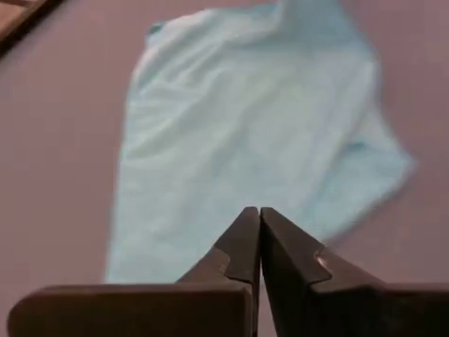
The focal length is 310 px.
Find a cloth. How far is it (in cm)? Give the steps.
Pixel: (257, 131)
Edge pixels: (120, 164), (378, 93)
Size in pixels = sqrt((378 - 120)^2 + (164 - 93)^2) = 268 px
True size ≈ 28.5 cm
Depth = focal length * true size / size in pixels = 310 * 28.5 / 268 = 33.0 cm
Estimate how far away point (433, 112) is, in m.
0.309
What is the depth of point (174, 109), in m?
0.346
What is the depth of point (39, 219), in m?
0.303
